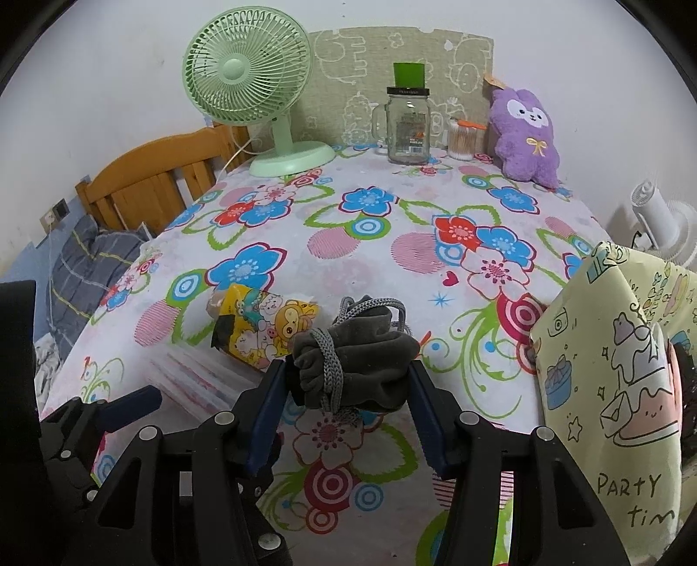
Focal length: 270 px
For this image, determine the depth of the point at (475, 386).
Around 15.2 cm.
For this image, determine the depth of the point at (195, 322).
Around 21.2 cm.
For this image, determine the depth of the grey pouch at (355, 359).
Around 11.0 cm.
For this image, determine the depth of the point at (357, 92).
Around 44.4 cm.
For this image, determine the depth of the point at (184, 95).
Around 45.0 cm.
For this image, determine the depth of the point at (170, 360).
Around 18.6 cm.
